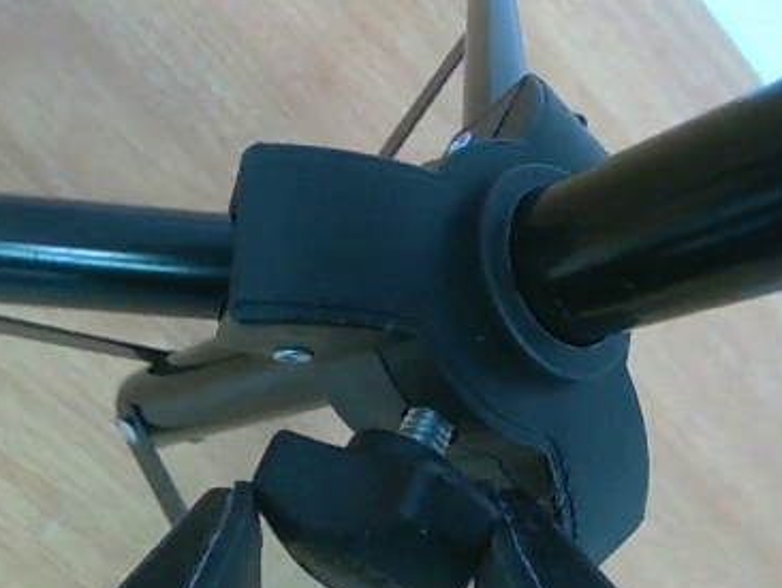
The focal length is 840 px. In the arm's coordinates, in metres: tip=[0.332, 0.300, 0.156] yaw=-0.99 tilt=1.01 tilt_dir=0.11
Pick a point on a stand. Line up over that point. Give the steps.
Stand: at (454, 302)
Where the gripper would land: (364, 531)
Gap right in the image ≈ -0.001 m
Gap up in the image ≈ 0.022 m
Image right, in the arm's axes = (cos(yaw), sin(yaw)) = (cos(-0.99), sin(-0.99)) = (0.549, -0.836)
Image up, in the arm's axes = (-sin(yaw), cos(yaw)) = (0.836, 0.549)
Move = gap right · image right + gap up · image up = -0.001 · (0.549, -0.836) + 0.022 · (0.836, 0.549) = (0.018, 0.013) m
Goal = tip + move = (0.332, 0.300) + (0.018, 0.013) = (0.350, 0.313) m
Length of the move = √(0.018² + 0.013²) = 0.022 m
Already lined up (within 0.02 m)? 0.022 ≥ 0.02, so no
